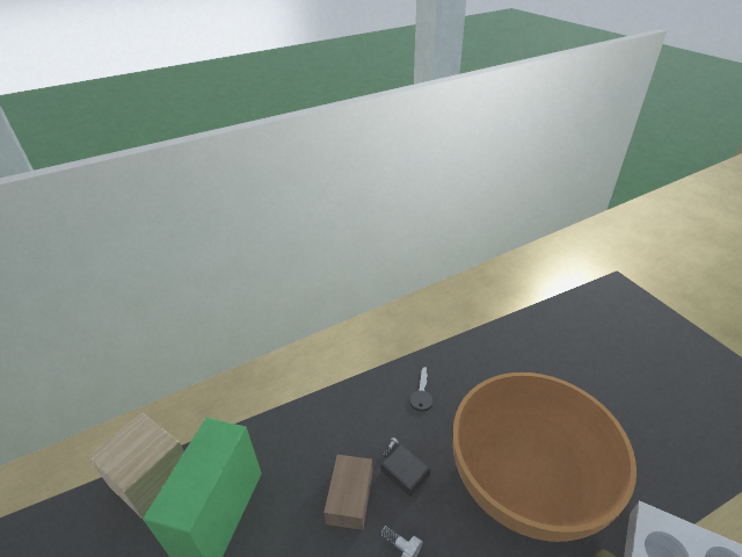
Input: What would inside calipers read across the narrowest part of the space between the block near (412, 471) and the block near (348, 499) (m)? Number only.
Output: 0.007
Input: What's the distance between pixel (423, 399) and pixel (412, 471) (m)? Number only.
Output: 0.080
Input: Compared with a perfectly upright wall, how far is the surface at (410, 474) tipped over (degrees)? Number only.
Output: 90
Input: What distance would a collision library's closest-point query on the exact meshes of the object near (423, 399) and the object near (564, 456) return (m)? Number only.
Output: 0.047
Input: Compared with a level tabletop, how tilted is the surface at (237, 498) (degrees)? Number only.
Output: 90
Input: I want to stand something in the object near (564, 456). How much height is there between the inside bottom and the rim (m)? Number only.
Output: 0.045
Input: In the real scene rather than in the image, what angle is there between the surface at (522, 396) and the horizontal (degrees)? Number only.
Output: 67
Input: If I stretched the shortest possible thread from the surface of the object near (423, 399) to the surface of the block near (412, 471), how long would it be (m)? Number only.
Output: 0.046
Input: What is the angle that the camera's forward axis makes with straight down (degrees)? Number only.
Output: 50
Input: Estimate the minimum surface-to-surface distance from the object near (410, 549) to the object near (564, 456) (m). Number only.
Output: 0.048
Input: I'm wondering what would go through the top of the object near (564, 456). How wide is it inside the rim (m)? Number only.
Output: 0.126
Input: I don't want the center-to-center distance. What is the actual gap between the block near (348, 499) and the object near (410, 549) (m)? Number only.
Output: 0.016
